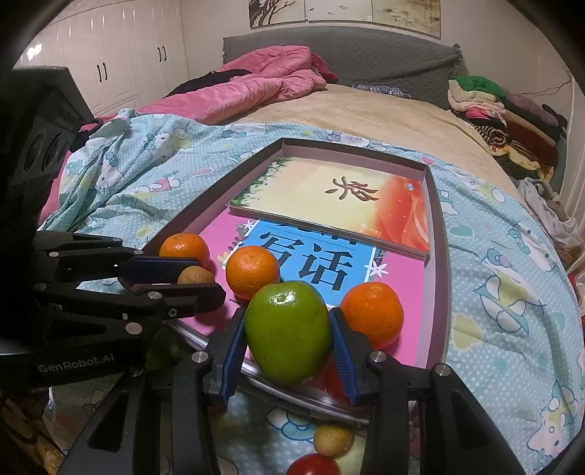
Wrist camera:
Going straight from the pink quilt located at (263, 80) to the yellowish fruit located at (333, 440) covers 97.2 centimetres.
In camera coordinates, the yellowish fruit located at (333, 440) has a depth of 8.4 centimetres.
A straight line from the shallow mauve tray located at (437, 255) to the green apple located at (287, 329) would be 14.1 centimetres long.
From the camera, the shallow mauve tray located at (437, 255) is more distant than the green apple located at (287, 329) by 6.3 centimetres.
The depth of the surface at (240, 140) is 38.1 centimetres.
Looking at the surface at (408, 175) and the pink quilt located at (263, 80), the one further back is the pink quilt located at (263, 80).
The camera is separated from the surface at (276, 68) by 106.6 centimetres.
The straight-line distance between the surface at (276, 68) and the surface at (240, 140) is 119.7 centimetres.
